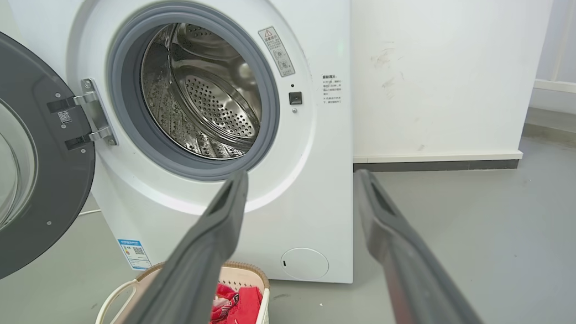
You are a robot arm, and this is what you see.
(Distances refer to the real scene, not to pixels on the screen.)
Question: Can you estimate how far the spot at pixel (x=522, y=101) is from the spot at pixel (x=291, y=294)?
Answer: 40.5 in

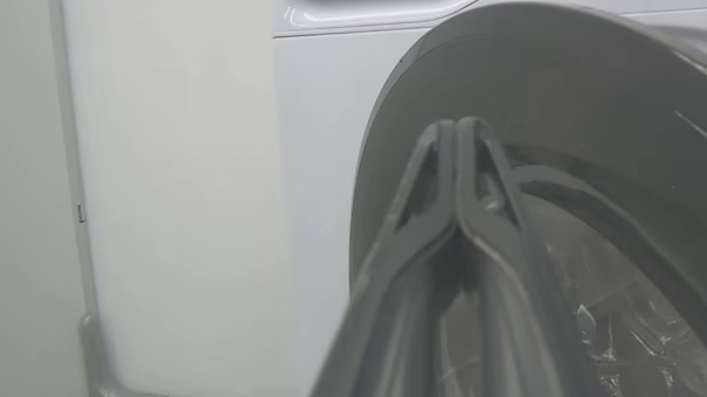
Question: Can you estimate how far the spot at pixel (x=161, y=347) is from the spot at pixel (x=300, y=258)?
Answer: 36.0 in

